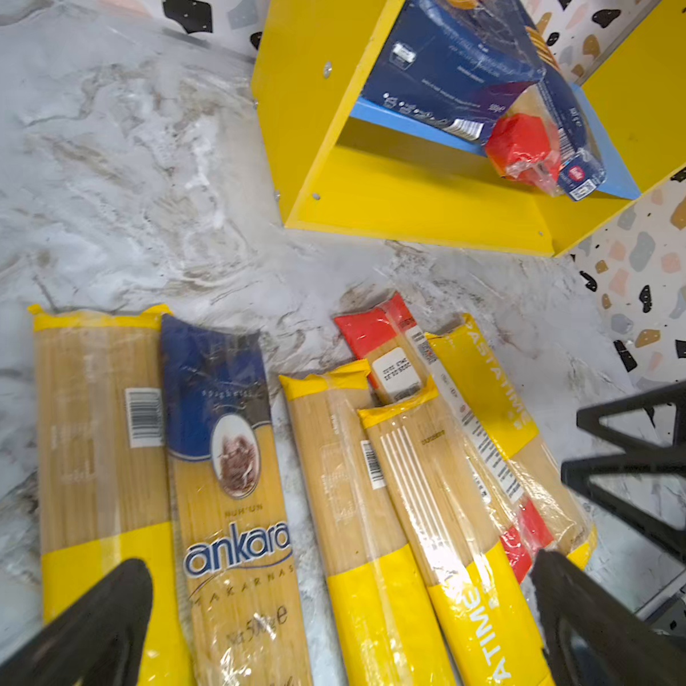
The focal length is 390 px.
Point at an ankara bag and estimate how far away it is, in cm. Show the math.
Location: (231, 475)
Edges: (176, 507), (282, 494)
Span in the image = √((282 - 176)² + (507 - 494)²) = 107 px
True span ≈ 7.4 cm
Distance = focal length × true span / span in the image = 390 × 7.4 / 107 = 27.0 cm
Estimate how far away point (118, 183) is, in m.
0.342
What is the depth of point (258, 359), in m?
0.322
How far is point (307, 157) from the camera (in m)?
0.356
